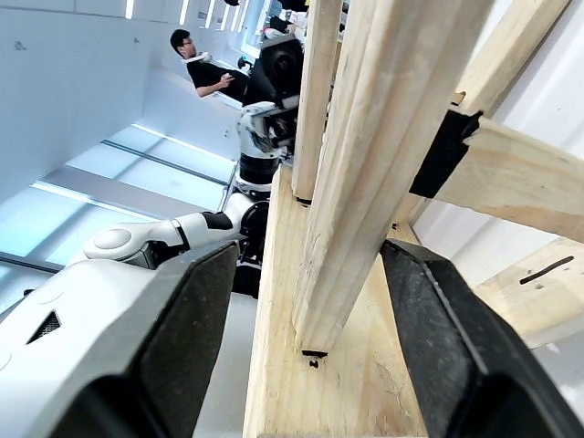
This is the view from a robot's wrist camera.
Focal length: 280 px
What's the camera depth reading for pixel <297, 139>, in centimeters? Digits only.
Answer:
20.5
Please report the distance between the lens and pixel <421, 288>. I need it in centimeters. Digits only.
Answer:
6.9
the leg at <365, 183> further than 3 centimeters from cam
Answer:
Yes
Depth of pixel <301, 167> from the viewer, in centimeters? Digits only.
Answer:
20.7
